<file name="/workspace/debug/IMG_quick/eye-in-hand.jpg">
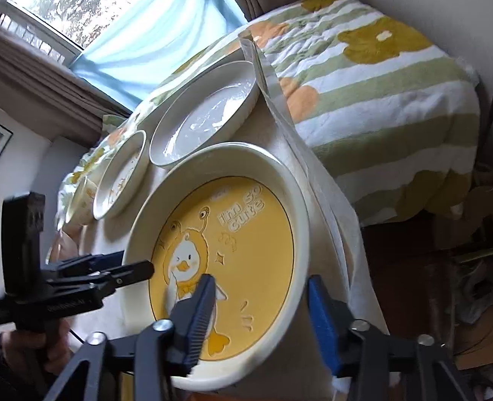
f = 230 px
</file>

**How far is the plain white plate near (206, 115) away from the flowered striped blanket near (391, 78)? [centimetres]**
They're about 39.1 cm apart.

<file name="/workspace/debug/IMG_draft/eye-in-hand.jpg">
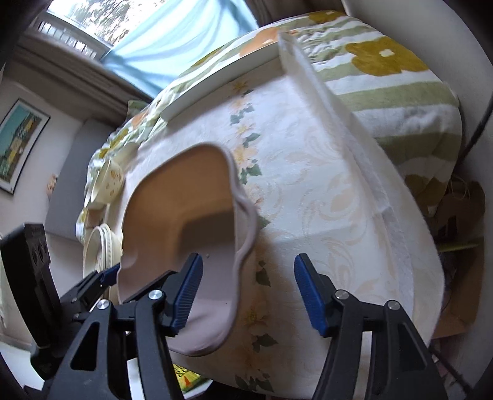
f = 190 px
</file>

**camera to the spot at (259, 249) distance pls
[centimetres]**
Looks like 14.9 cm.

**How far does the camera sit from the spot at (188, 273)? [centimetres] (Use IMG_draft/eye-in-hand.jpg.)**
9.4 cm.

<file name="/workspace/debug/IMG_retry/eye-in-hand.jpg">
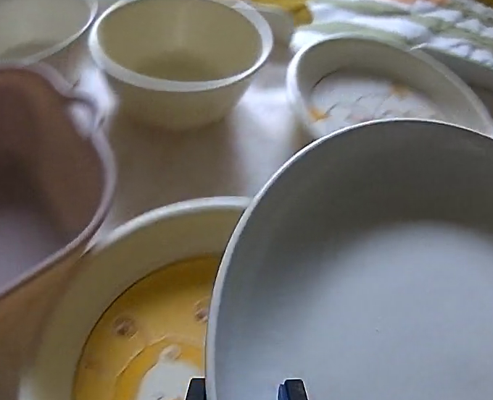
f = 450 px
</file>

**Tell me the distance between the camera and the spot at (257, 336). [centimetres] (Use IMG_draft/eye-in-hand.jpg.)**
12.5 cm.

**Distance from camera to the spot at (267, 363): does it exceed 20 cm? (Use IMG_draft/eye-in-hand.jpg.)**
Nope

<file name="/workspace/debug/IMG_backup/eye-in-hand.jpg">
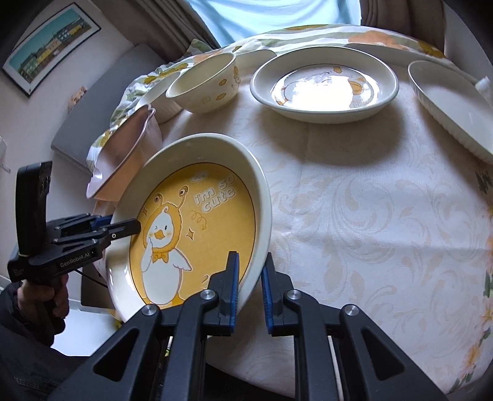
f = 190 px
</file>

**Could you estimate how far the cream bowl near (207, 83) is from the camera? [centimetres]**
Somewhere near 19.8 cm.

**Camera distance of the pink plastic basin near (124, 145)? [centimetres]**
The camera is 29.6 cm from the pink plastic basin near (124, 145).

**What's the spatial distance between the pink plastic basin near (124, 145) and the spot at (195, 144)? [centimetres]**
approx 23.6 cm

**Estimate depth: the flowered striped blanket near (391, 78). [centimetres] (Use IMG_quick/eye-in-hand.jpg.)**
Approximately 37.3 cm.

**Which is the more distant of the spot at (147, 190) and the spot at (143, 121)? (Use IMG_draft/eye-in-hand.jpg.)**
The spot at (143, 121), it's more distant.

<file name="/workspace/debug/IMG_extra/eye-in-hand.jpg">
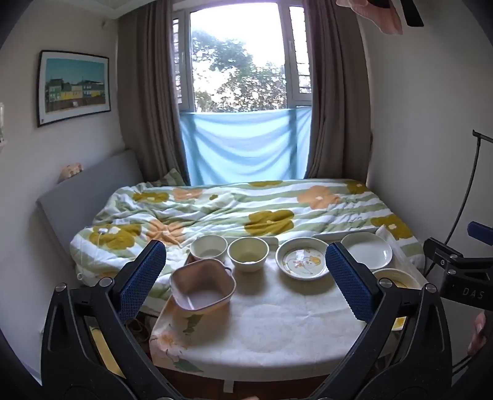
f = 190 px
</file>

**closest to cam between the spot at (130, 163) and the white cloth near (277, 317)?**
the white cloth near (277, 317)

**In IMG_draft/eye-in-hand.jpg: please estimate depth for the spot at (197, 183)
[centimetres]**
About 16.6 cm.

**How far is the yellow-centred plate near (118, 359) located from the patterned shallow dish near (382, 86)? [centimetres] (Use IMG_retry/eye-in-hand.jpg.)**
I'd say 32.8 cm.

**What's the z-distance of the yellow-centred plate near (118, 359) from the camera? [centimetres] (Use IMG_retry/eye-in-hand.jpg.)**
It's roughly 20.3 cm from the lens.

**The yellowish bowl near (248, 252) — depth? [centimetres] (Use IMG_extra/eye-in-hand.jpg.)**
Around 56.5 cm.

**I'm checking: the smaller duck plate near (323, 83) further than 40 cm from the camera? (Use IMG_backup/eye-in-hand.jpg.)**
Nope

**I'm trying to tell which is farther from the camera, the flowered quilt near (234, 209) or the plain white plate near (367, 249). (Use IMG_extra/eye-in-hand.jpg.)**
The farther one is the flowered quilt.

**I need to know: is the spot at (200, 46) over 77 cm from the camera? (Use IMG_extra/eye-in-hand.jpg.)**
Yep

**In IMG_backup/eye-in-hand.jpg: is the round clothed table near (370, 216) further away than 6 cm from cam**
Yep

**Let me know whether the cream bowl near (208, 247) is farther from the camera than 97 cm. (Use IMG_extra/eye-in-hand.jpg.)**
Nope

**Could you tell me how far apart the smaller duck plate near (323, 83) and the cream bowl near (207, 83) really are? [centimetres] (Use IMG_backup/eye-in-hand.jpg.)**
They're about 15.0 cm apart.

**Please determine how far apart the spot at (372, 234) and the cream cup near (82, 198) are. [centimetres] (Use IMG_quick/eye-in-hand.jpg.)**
Around 88.2 cm.

